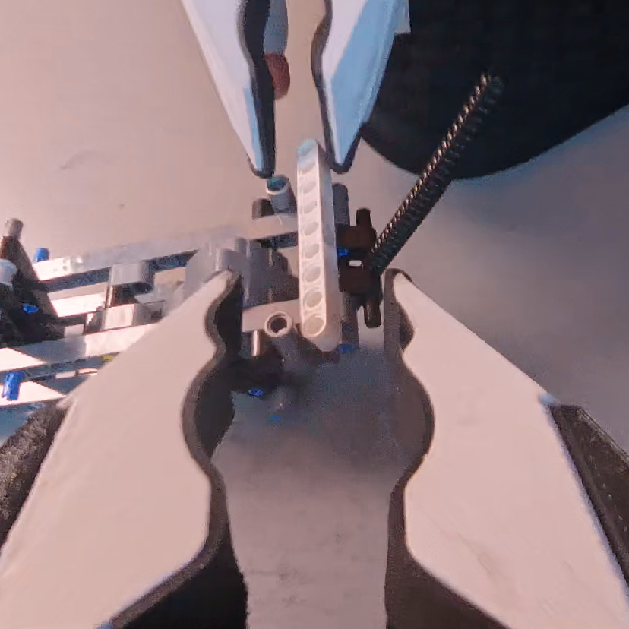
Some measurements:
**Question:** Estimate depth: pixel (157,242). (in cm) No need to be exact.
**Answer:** 20 cm

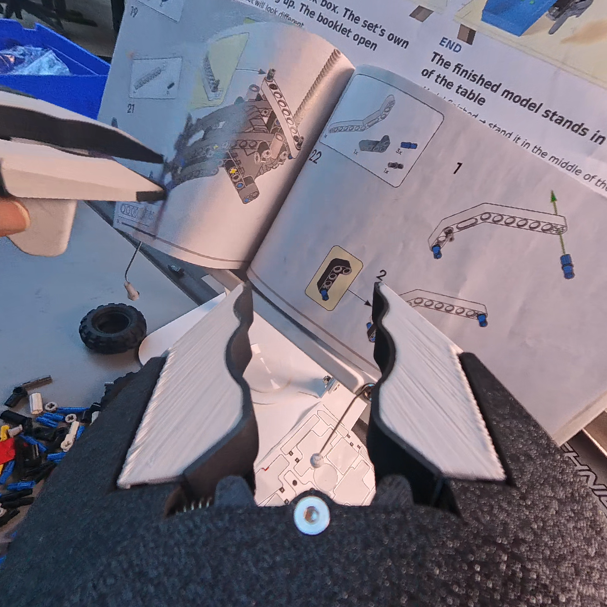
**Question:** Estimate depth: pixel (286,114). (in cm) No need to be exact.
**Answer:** 17 cm

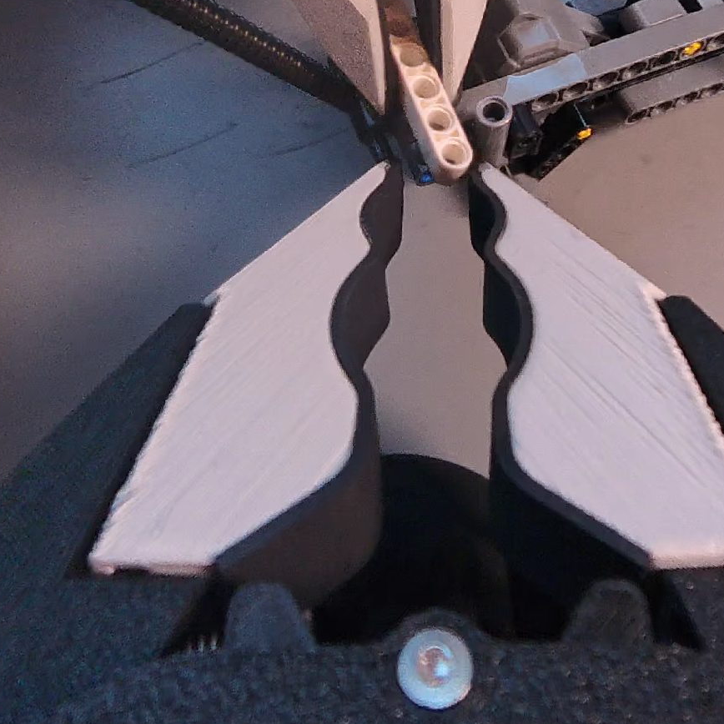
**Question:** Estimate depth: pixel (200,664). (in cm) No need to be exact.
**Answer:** 6 cm

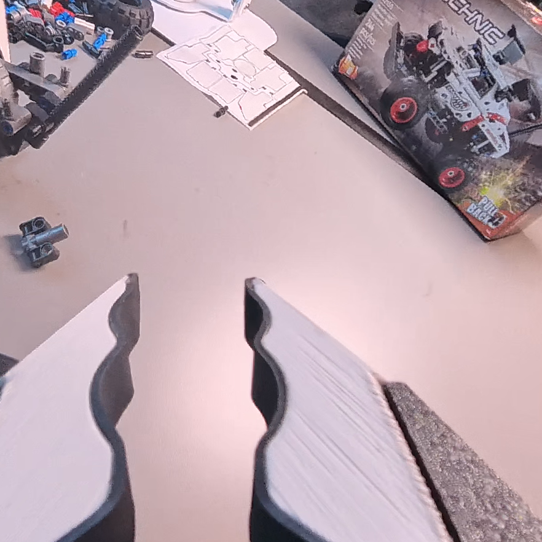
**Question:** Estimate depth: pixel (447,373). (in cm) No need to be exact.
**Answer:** 37 cm

